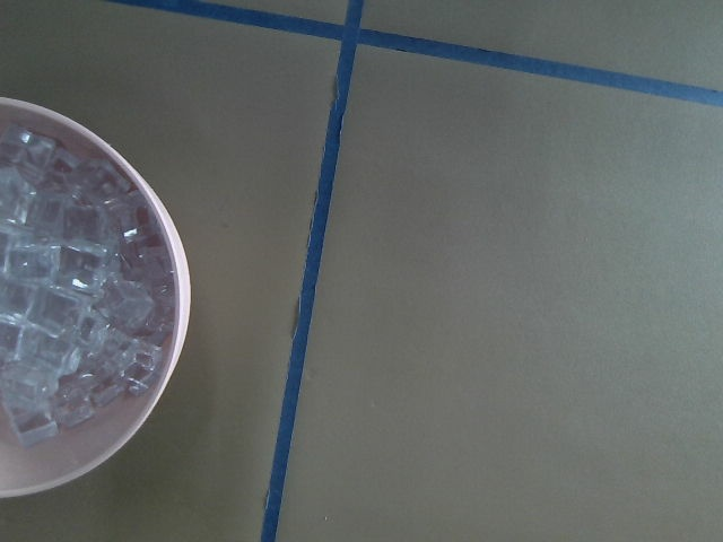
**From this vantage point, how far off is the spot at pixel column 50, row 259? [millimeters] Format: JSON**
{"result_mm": 295}

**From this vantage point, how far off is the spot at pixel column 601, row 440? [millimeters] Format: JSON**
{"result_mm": 365}

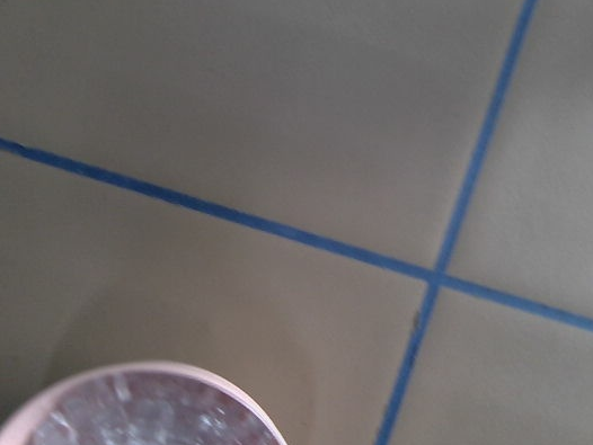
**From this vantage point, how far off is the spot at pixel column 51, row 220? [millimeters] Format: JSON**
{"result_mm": 401}

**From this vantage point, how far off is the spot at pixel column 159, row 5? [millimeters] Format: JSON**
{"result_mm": 404}

